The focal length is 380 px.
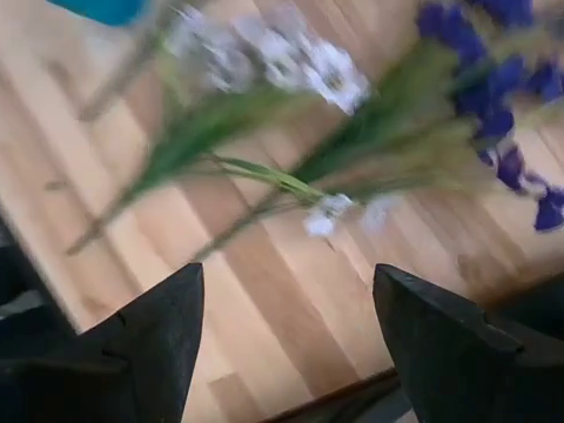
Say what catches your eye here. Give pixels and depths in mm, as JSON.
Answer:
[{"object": "purple spray", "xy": [516, 81], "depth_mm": 211}]

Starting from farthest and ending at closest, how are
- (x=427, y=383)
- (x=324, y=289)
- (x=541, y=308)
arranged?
(x=324, y=289), (x=541, y=308), (x=427, y=383)

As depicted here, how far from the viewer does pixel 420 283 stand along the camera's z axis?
9.1 centimetres

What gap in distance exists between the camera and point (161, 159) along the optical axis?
0.288 metres

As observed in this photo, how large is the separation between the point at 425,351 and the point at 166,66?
0.932 ft

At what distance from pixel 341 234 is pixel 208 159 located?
4.50 inches

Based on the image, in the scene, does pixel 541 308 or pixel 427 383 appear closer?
pixel 427 383

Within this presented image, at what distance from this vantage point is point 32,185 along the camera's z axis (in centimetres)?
34.9

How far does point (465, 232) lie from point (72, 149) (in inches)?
12.85

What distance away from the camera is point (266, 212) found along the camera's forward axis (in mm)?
293

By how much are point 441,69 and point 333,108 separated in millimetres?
71

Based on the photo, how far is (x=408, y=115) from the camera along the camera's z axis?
244mm

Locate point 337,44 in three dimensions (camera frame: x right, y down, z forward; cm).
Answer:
(3.7, -11.3, 25.9)

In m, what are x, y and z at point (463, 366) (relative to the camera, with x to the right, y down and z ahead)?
(0.032, 0.027, 0.069)

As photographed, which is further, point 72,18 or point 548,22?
point 72,18

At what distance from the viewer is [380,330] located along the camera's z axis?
29.0 centimetres

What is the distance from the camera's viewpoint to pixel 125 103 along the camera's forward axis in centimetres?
30.9

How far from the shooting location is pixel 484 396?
0.064m
